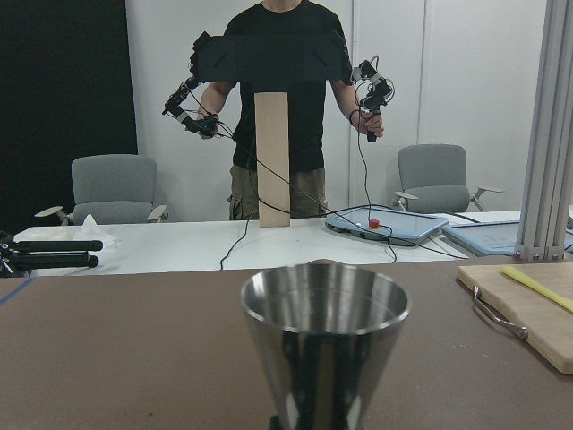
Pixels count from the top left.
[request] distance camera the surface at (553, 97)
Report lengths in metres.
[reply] about 0.581 metres
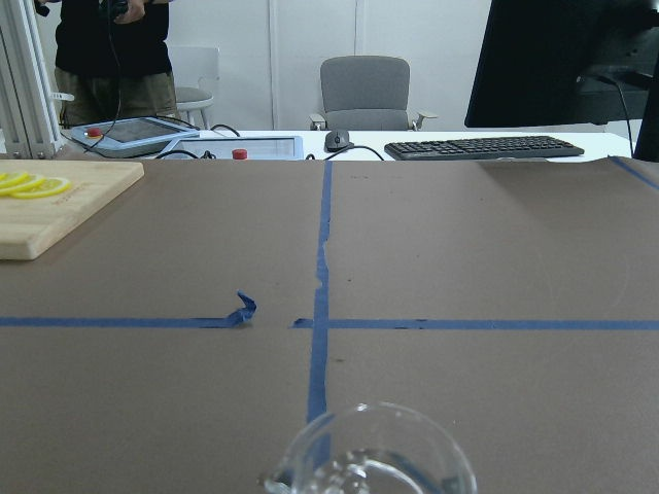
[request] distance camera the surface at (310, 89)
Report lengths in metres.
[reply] about 2.464 metres
